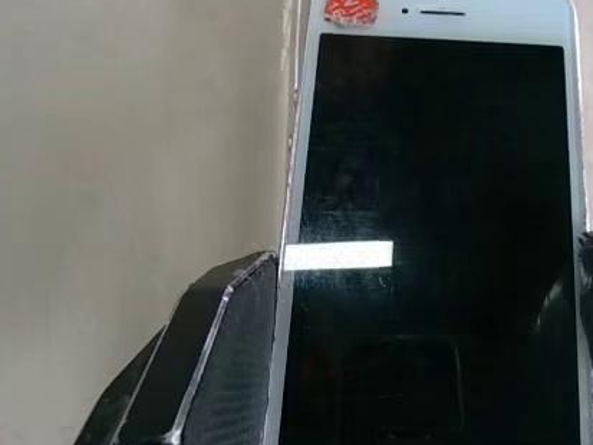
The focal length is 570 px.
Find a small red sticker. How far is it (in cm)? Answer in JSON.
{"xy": [352, 5], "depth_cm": 11.9}
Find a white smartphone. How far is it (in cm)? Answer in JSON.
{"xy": [431, 435], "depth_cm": 9.4}
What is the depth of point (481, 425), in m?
0.10
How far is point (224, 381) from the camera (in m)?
0.07
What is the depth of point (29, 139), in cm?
11.9
